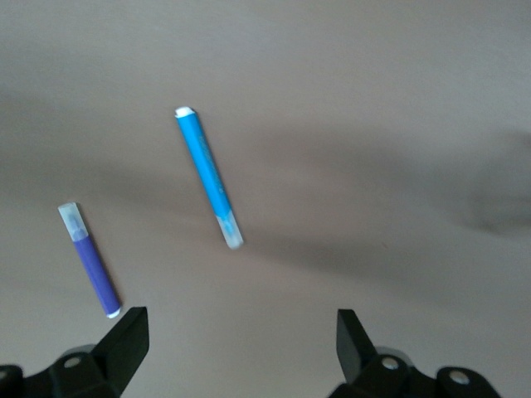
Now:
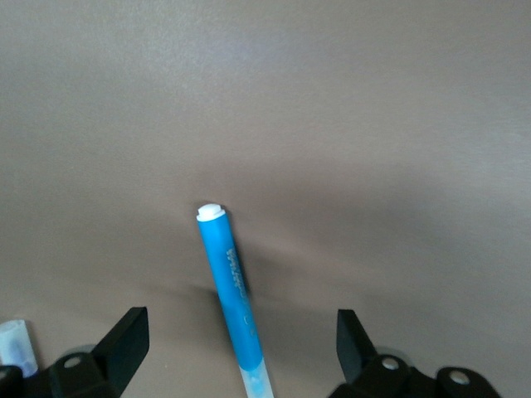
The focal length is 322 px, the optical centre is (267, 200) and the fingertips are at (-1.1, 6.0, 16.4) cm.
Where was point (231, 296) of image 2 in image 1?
[204, 165]
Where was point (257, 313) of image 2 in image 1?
[224, 181]
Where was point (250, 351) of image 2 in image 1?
[221, 203]
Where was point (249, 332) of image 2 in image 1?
[219, 191]
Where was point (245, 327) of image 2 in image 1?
[216, 188]
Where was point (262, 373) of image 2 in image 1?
[231, 219]
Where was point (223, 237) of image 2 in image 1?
[194, 128]
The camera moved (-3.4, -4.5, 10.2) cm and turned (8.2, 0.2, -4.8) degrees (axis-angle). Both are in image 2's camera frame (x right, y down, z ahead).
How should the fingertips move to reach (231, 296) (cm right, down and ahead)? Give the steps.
Match in image 1: (204, 165)
Lens distortion: small
Without the rotation = (204, 165) rotated by (-8.2, -0.2, 4.8) degrees = (204, 206)
Shift in y = 206 - 296 = -90 px
Pixels from centre = 206 - 200 = 6 px
Depth = (focal length * move down - pixels from centre * move ahead) / shift = (322 * (-4.5) - 6 * 10.2) / (-90) = (-1449 - 61.2) / (-90) = -1510.2 / (-90) = 16.8 cm
Right of the camera = (x - centre x) * depth / focal length = (231 - 267) * 16.8 / 322 = -1.9 cm
Down from the camera = (y - centre y) * depth / focal length = (296 - 200) * 16.8 / 322 = 5.0 cm
From the fingertips = (right, down, depth) - fingertips = (-1.9, 5.0, 16.8) - (-1.1, 6.0, 16.4) = (-0.8, -1.0, 0.4) cm
If I closed now, would that point be between the fingertips? maybe
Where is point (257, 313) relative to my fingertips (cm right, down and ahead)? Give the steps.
Match in image 1: (224, 181)
Lens distortion: small
Without the rotation = (224, 181) rotated by (-8.2, -0.2, 4.8) degrees = (223, 224)
Shift in y = 224 - 313 = -89 px
Pixels from centre = 224 - 200 = 24 px
Depth = (focal length * move down - pixels from centre * move ahead) / shift = (322 * (-4.5) - 24 * 10.2) / (-89) = (-1449 - 244.8) / (-89) = -1693.8 / (-89) = 19.0 cm
Right of the camera = (x - centre x) * depth / focal length = (257 - 267) * 19.0 / 322 = -0.6 cm
Down from the camera = (y - centre y) * depth / focal length = (313 - 200) * 19.0 / 322 = 6.7 cm
From the fingertips = (right, down, depth) - fingertips = (-0.6, 6.7, 19.0) - (-1.1, 6.0, 16.4) = (0.5, 0.7, 2.6) cm
If I closed now, would that point be between the fingertips? no
